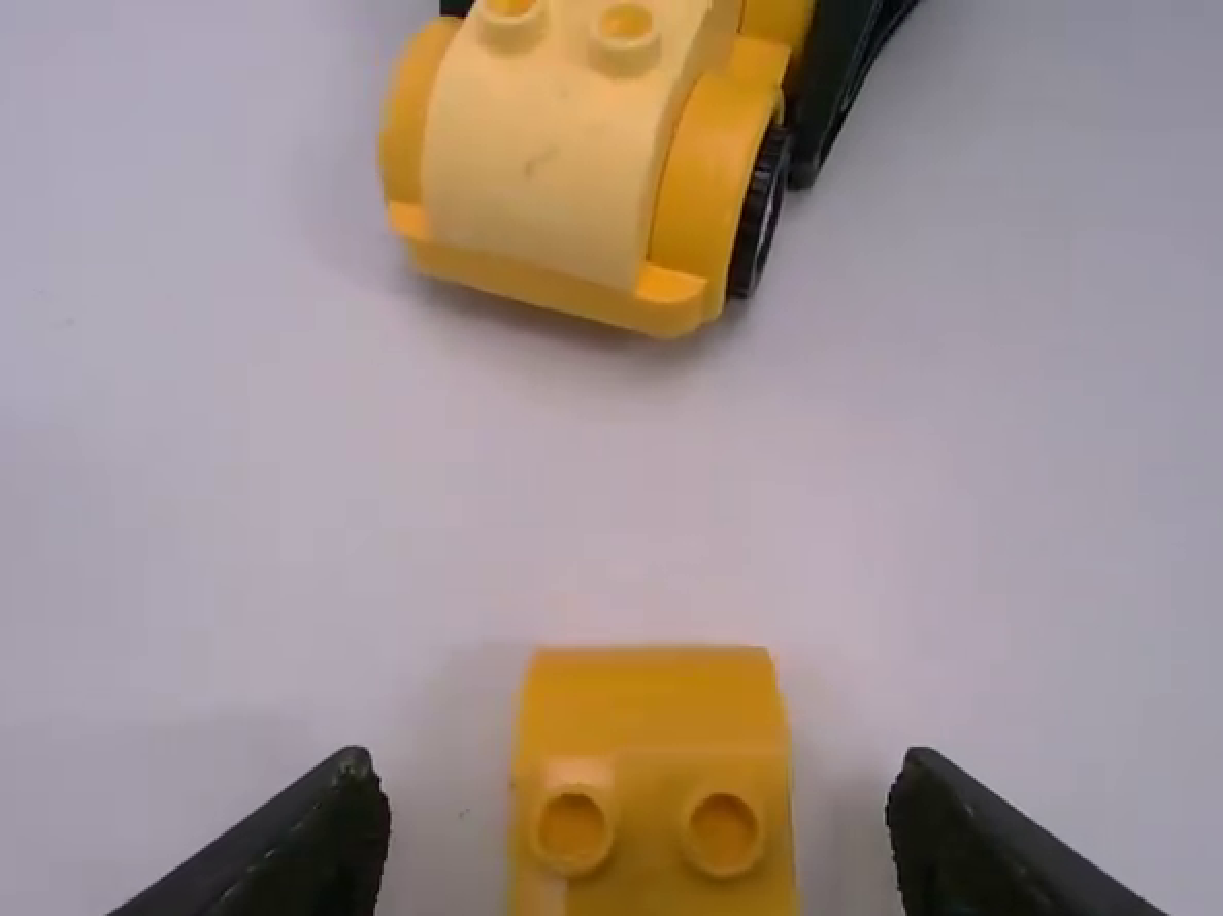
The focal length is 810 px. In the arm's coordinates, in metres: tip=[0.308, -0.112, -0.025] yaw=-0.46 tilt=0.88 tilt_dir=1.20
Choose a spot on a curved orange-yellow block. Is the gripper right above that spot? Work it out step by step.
Curved orange-yellow block: pixel (654, 714)
Going straight down, the gripper lands at: (632, 795)
Error right in the image ≈ 0.003 m
Error up in the image ≈ 0.008 m
Image right, in the arm's axes = (cos(yaw), sin(yaw)) = (cos(-0.46), sin(-0.46)) = (0.896, -0.444)
Image up, in the arm's axes = (-sin(yaw), cos(yaw)) = (0.444, 0.896)
Move = error right × image right + error up × image up = 0.003 × (0.896, -0.444) + 0.008 × (0.444, 0.896) = (0.006, 0.006) m
Goal = tip + move = (0.308, -0.112) + (0.006, 0.006) = (0.314, -0.106) m
Length of the move = √(0.006² + 0.006²) = 0.008 m
Lined up (within 0.02 m)? 0.008 < 0.02, so yes
